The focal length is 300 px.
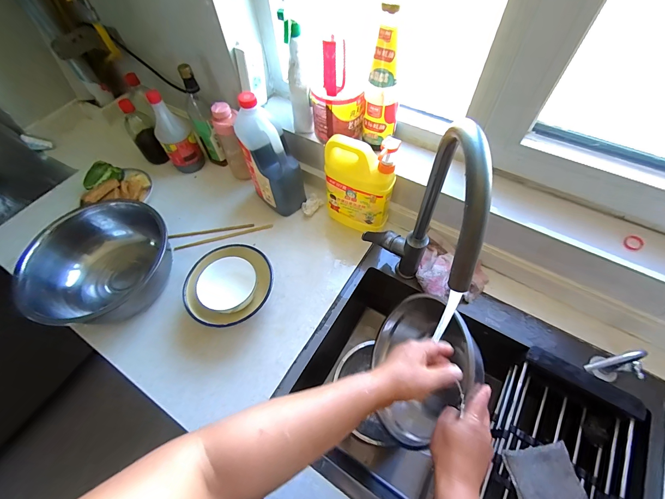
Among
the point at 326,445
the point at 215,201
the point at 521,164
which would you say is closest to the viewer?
the point at 326,445

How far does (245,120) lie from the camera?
62.4 centimetres

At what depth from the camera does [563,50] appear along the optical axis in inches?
16.93

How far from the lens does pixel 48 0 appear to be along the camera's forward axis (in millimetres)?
850

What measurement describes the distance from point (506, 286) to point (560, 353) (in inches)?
6.02

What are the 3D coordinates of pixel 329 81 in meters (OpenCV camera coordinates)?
(-0.006, -0.309, 0.562)

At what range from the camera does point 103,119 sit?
1071 millimetres

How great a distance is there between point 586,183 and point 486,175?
1.482 ft

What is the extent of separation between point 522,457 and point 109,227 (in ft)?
3.330

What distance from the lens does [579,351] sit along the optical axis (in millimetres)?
593

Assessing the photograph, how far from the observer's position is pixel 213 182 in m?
0.866

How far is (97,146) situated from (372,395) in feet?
4.107

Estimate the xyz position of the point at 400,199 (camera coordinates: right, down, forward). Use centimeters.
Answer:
(16.1, -11.9, 72.0)

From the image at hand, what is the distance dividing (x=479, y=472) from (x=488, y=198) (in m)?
0.343

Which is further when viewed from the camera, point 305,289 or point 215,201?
point 215,201

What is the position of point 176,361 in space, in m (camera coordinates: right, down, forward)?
(-0.304, 0.218, 0.594)

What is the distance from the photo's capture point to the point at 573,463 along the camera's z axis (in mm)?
563

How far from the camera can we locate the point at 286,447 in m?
0.304

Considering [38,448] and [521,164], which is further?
[38,448]

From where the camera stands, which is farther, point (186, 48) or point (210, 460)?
point (186, 48)

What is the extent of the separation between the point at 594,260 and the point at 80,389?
1924 mm

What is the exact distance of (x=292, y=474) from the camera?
1.055 feet

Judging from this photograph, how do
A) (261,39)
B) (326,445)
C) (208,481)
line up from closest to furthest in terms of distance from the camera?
(208,481) → (326,445) → (261,39)
